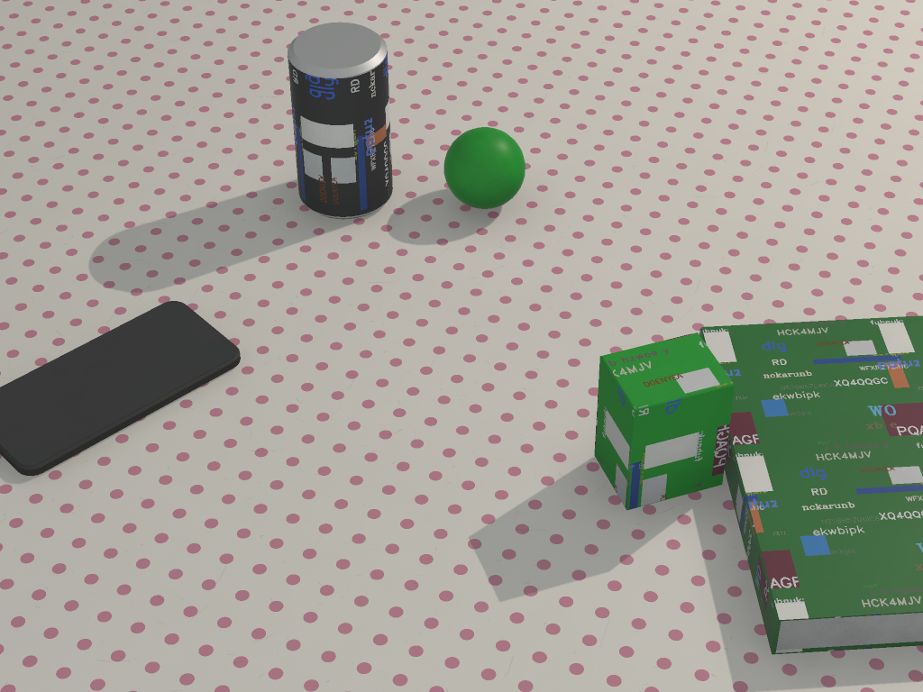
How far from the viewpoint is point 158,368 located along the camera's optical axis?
1.121 meters

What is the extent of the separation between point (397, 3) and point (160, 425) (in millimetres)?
515

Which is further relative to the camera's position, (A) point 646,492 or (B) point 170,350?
(B) point 170,350

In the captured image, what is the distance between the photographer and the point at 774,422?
1.052m

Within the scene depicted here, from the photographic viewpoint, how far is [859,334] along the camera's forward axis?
1.111m

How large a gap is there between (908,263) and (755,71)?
0.817ft

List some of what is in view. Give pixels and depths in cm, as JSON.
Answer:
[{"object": "can", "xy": [341, 119], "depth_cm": 119.1}, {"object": "ball", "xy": [484, 168], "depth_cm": 121.8}]

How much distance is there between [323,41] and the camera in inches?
47.02

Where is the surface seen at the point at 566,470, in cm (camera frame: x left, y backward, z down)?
(-6.2, -106.3, 7.4)

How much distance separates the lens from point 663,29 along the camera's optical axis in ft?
4.711

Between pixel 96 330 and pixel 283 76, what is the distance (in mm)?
316

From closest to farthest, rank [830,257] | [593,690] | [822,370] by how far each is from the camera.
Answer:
[593,690]
[822,370]
[830,257]

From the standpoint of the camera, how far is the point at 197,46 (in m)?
1.421

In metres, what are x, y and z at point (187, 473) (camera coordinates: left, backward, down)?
(0.161, -1.063, 0.075)

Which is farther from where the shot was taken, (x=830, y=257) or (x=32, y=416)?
(x=830, y=257)

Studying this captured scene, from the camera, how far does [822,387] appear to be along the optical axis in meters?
1.074

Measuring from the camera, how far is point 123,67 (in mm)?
1399

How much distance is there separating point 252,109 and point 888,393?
53.9cm
